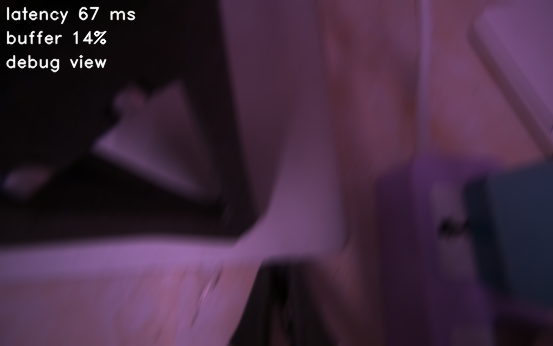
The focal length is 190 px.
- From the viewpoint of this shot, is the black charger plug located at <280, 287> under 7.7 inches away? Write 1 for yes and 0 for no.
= 1
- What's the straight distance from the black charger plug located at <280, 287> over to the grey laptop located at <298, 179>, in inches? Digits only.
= 2.0
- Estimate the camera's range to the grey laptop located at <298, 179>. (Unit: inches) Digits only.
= 4.0
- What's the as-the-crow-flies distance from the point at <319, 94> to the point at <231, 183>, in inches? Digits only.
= 3.1
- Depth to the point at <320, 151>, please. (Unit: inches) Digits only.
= 4.2
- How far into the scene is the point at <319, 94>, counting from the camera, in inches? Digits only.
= 4.5
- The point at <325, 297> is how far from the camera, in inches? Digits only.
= 3.9
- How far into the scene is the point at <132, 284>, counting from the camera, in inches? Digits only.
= 3.8
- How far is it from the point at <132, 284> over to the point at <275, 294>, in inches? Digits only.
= 2.8
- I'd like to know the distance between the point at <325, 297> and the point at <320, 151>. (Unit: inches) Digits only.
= 2.8
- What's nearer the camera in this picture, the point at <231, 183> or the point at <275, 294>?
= point at <231, 183>
